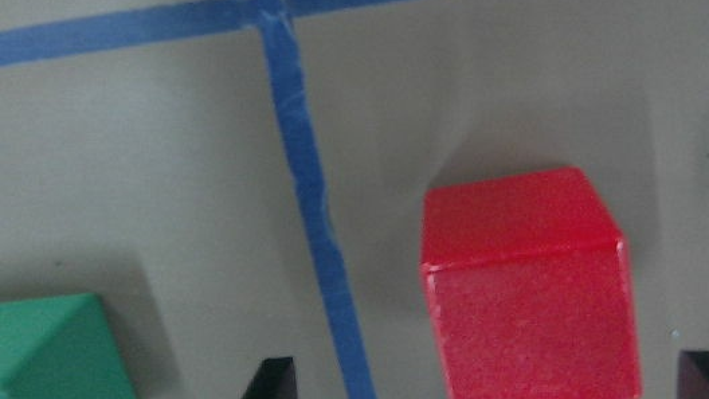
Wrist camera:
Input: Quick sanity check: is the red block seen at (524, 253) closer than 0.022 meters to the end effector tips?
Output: no
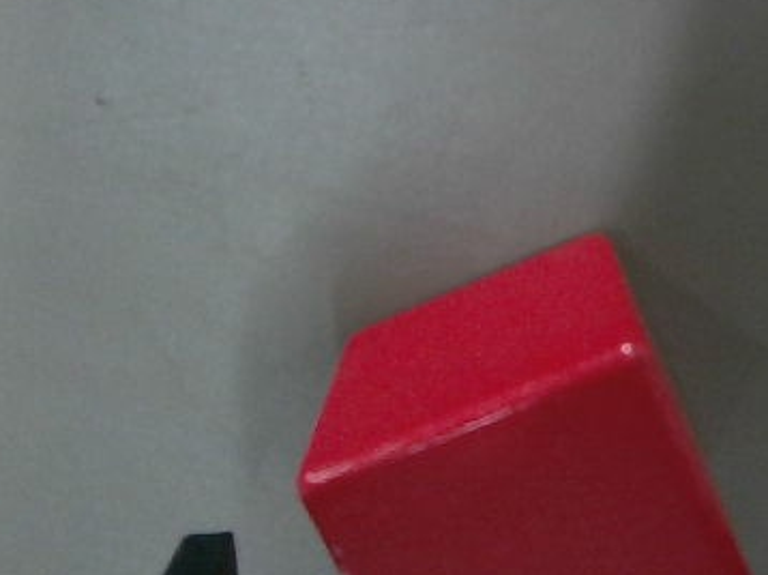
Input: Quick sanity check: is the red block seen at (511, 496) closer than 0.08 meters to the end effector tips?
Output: yes
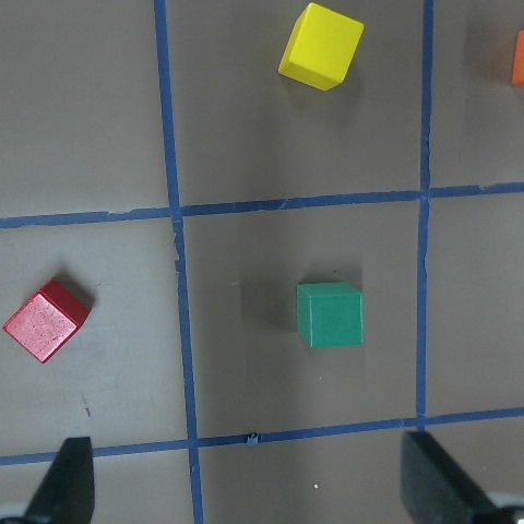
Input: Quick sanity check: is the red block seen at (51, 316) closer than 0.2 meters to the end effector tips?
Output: no
